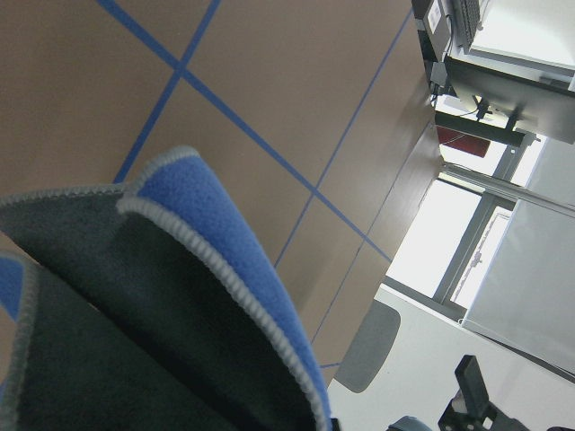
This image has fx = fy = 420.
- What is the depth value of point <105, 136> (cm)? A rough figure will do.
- 38 centimetres.
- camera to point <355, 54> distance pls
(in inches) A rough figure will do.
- 27 inches.
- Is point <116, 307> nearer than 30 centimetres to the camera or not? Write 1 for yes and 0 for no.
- 1
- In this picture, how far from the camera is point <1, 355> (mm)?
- 382 millimetres.
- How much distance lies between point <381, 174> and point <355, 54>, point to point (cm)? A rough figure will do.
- 39 centimetres.
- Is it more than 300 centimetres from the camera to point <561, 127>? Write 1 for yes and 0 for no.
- 0
